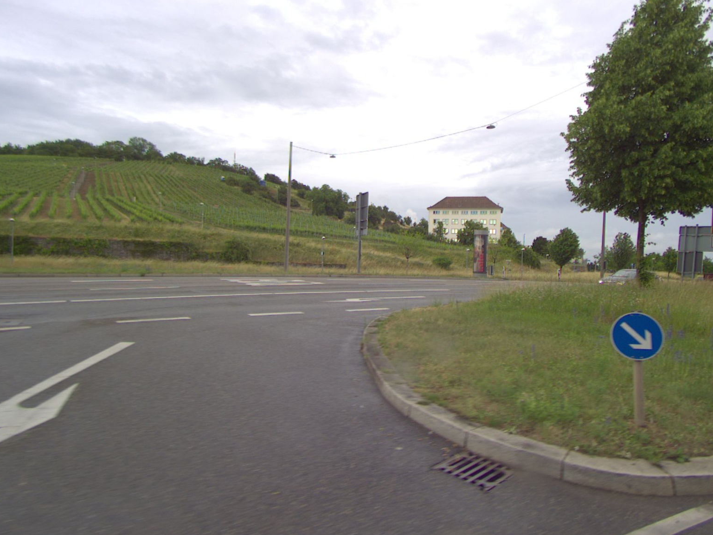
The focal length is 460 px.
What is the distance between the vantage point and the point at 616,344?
422cm

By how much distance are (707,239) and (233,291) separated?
1879 cm

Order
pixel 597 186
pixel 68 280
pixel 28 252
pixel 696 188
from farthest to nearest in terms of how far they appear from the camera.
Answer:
1. pixel 28 252
2. pixel 68 280
3. pixel 597 186
4. pixel 696 188

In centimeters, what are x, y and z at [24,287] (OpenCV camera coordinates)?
(-1027, 59, 1423)

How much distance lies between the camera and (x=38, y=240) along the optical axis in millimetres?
49396

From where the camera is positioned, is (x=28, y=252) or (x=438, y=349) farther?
(x=28, y=252)

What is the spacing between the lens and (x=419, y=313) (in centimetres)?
1084

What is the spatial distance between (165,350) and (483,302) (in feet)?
27.9

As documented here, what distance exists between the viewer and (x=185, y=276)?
2071 cm

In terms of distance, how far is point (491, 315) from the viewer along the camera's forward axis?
33.9ft

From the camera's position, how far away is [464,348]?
23.5 feet

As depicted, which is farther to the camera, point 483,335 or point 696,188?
point 696,188

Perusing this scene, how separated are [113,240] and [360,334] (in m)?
51.6

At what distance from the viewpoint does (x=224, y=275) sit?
22399mm

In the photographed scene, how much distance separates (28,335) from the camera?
759 centimetres

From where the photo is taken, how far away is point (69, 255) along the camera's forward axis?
1700 inches

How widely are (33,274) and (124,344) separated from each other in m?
14.7

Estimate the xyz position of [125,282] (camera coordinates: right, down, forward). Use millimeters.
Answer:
(-8600, 547, 17089)

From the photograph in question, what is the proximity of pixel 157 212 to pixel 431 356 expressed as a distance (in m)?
72.7

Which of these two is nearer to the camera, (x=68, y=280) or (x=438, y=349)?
(x=438, y=349)

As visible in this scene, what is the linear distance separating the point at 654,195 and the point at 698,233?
37.1 feet

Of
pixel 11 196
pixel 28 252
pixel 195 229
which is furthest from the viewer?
pixel 11 196

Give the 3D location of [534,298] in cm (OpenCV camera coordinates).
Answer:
(506, 84, 1289)
